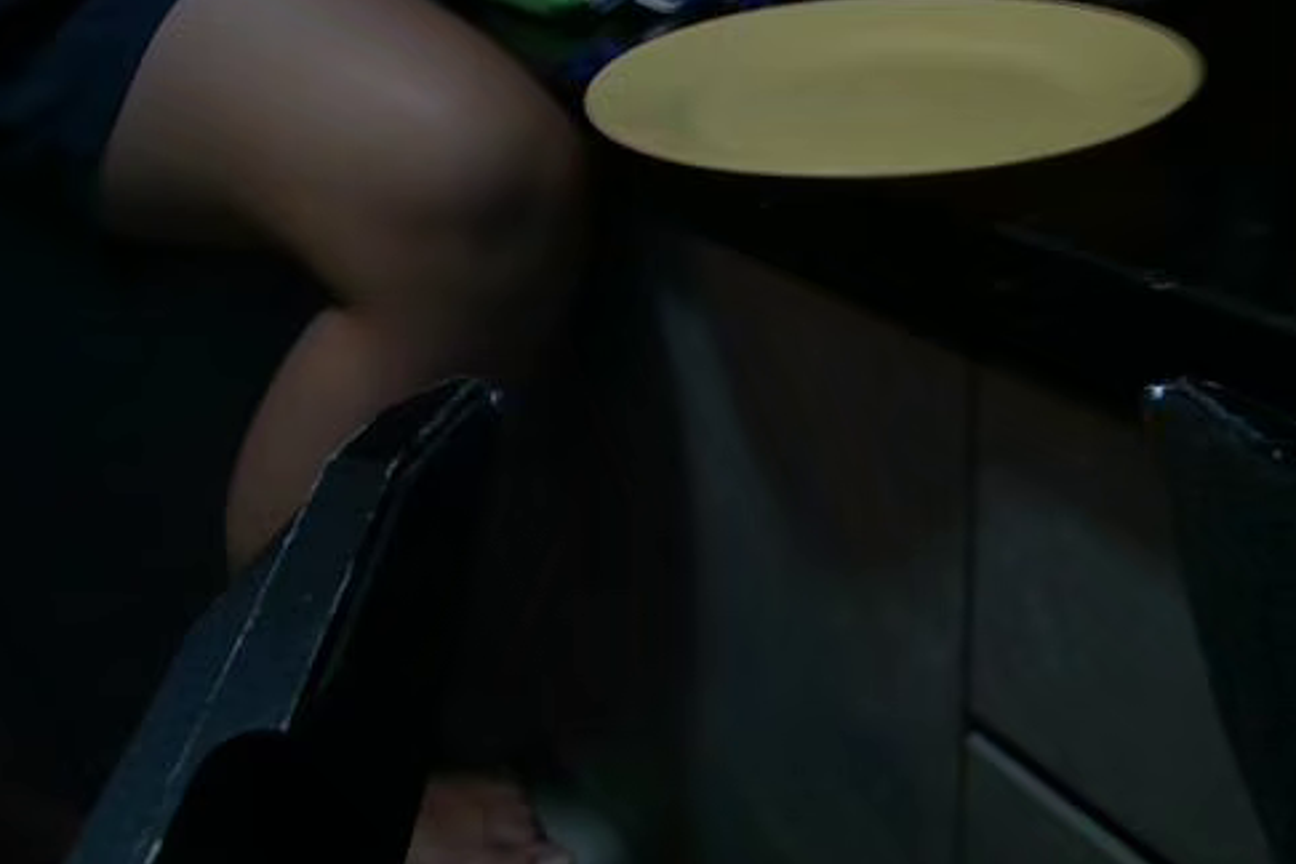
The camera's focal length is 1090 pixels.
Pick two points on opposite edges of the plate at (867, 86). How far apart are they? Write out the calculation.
Actual span ≈ 21.2 cm
Endpoints: (593, 86), (1196, 86)
Span in the image = 1196 - 593 = 603 px
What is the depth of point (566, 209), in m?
0.456
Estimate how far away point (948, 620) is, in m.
0.422
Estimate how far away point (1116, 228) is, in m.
0.304
